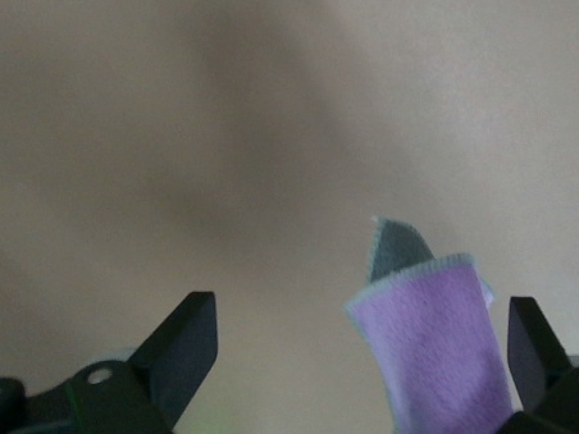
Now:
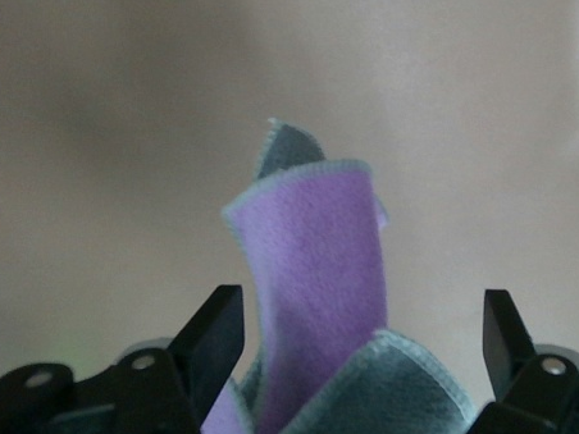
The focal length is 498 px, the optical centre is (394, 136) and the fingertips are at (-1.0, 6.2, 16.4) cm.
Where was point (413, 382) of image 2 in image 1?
out of view
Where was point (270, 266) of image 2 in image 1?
[396, 361]
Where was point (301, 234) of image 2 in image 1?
[421, 331]
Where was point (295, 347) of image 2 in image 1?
out of view
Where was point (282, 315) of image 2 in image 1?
[414, 407]
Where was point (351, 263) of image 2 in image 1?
[470, 354]
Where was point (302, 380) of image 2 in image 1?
out of view
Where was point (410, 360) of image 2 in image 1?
out of view
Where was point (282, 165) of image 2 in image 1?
[392, 264]
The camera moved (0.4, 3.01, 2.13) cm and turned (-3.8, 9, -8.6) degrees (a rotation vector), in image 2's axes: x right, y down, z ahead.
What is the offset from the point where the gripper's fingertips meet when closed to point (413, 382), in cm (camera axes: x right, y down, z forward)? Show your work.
In image 1: out of view, so can't triangulate
Depth ≈ 16.4 cm
Right of the camera = (x - centre x) * depth / focal length = (413 - 394) * 16.4 / 498 = 0.6 cm
Down from the camera = (y - centre y) * depth / focal length = (382 - 136) * 16.4 / 498 = 8.1 cm
From the fingertips = (right, down, depth) - fingertips = (0.6, 8.1, 16.4) - (-1.0, 6.2, 16.4) = (1.6, 1.9, 0.0) cm
Between the fingers? no
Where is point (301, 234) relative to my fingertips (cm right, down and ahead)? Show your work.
In image 1: (421, 331)
Lens distortion: small
With the camera's turn undone = (421, 331) rotated by (3.8, -9, 8.6) degrees = (316, 291)
Disparity in y = 291 - 234 = 57 px
Pixels from centre = 291 - 136 = 155 px
Depth = (focal length * move down - pixels from centre * move ahead) / disparity = (498 * 3.01 - 155 * 2.13) / 57 = (1498.98 - 330.15) / 57 = 1168.83 / 57 = 20.5 cm
Right of the camera = (x - centre x) * depth / focal length = (301 - 394) * 20.5 / 498 = -3.8 cm
Down from the camera = (y - centre y) * depth / focal length = (234 - 136) * 20.5 / 498 = 4.0 cm
From the fingertips = (right, down, depth) - fingertips = (-3.8, 4.0, 20.5) - (-1.0, 6.2, 16.4) = (-2.8, -2.2, 4.1) cm
Between the fingers? no
